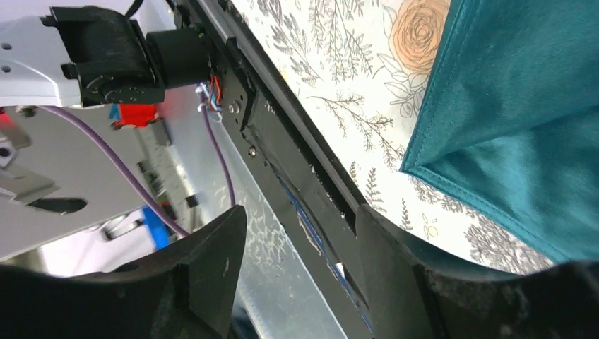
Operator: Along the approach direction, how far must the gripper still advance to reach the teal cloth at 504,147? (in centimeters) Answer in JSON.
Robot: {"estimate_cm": 1.5}
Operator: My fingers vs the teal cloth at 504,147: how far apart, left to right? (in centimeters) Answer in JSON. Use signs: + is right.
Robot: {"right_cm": 9.3}
